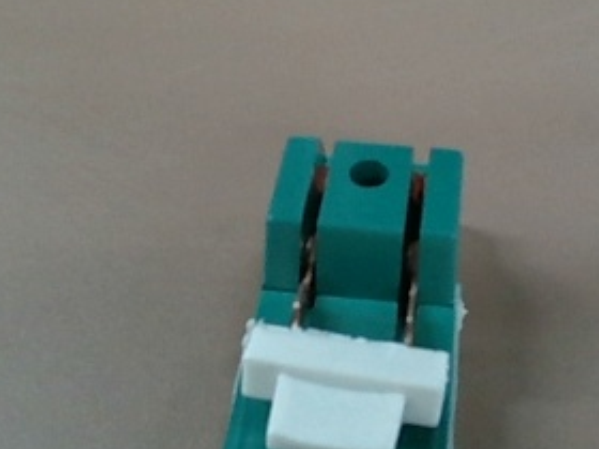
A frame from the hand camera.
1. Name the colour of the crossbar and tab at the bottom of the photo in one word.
White
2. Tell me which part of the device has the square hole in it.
The hole is round, in the middle block.
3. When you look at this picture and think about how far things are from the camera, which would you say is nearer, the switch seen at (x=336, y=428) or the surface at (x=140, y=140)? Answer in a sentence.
Weighing the switch seen at (x=336, y=428) against the surface at (x=140, y=140) for camera distance, the nearer is the switch seen at (x=336, y=428).
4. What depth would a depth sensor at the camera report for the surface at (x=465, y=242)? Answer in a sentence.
From the look of it, the surface at (x=465, y=242) is 228 mm from the camera.
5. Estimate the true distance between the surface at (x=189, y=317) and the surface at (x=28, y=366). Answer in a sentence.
The direct distance between the surface at (x=189, y=317) and the surface at (x=28, y=366) works out to 40 mm.
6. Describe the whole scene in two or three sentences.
A green device that looks like a knife switch lies on a plain brownish surface, with its lower end cut off by the edge of the photo. It has two slots with copper-coloured metal strips, a round hole in its middle block, and a white crossbar with a tab. Nothing else is on the surface around it.
